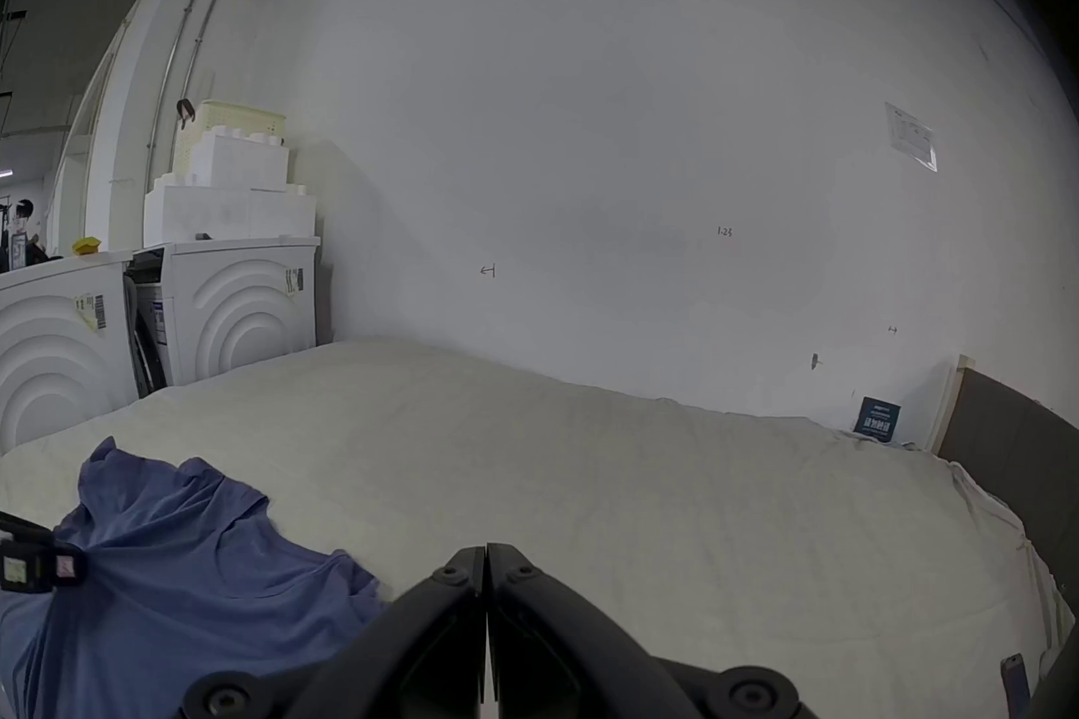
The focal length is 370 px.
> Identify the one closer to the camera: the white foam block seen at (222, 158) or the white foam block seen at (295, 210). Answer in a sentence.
The white foam block seen at (222, 158) is nearer.
